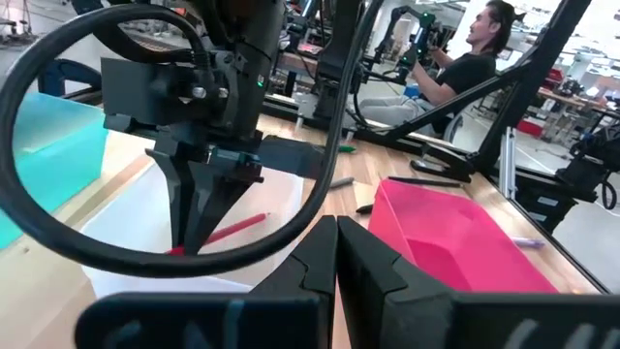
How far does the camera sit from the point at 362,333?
I'd estimate 0.072 m.
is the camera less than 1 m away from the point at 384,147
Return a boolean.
true
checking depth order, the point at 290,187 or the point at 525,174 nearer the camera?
Should be the point at 290,187.
